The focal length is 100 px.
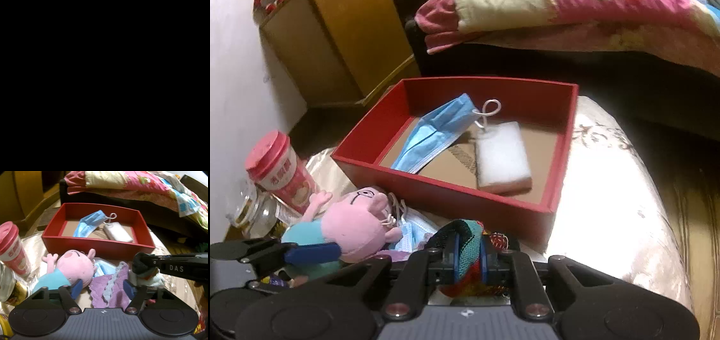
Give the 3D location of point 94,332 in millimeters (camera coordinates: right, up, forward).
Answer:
(-5, -40, 41)

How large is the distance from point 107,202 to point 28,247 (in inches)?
16.19

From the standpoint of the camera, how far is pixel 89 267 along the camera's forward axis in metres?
0.170

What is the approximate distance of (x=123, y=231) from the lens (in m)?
0.300

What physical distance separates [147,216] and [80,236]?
1.521 ft

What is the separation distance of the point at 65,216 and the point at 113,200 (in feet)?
0.861

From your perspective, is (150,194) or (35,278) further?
(150,194)

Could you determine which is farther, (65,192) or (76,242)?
(65,192)

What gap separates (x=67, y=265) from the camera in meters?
0.154

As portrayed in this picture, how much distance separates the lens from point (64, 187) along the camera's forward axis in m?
0.335

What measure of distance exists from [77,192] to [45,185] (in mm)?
1169

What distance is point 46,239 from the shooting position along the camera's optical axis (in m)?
0.199

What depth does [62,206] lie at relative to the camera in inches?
11.02

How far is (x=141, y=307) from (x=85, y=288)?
16.6 centimetres

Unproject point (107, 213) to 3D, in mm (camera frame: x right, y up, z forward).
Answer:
(12, 165, 326)

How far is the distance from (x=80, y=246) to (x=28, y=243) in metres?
0.198

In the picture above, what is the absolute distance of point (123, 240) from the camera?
0.278 meters

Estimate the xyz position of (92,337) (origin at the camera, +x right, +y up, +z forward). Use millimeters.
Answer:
(-6, -40, 38)

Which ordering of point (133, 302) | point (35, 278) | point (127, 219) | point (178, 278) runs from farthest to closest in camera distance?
point (127, 219), point (178, 278), point (35, 278), point (133, 302)

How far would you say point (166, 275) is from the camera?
0.263 metres

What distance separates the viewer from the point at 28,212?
51.3 centimetres

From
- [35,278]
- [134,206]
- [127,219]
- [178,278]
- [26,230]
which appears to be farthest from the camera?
[26,230]

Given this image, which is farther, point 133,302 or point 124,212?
point 124,212
